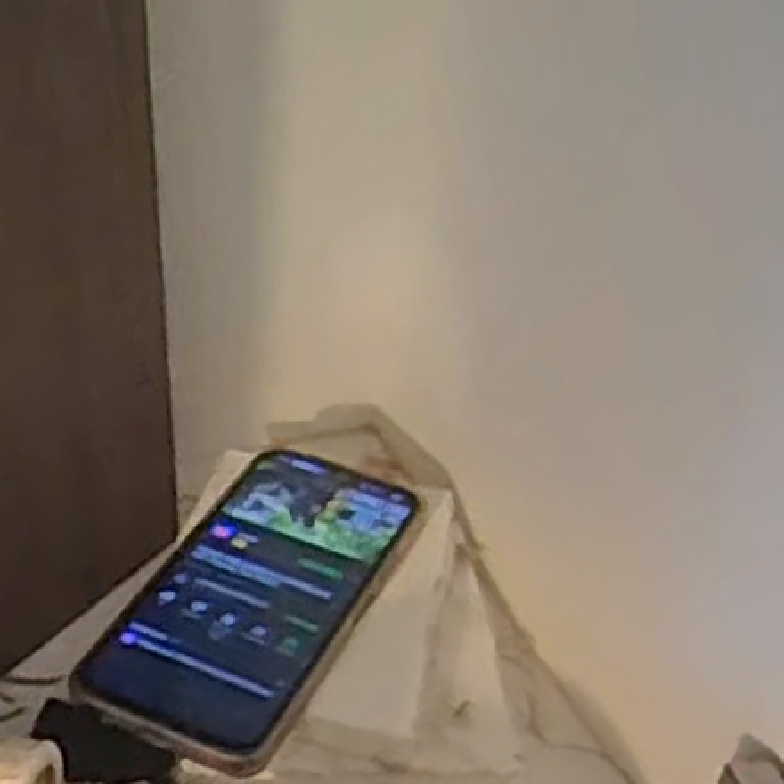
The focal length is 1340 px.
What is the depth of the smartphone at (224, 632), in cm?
53.3
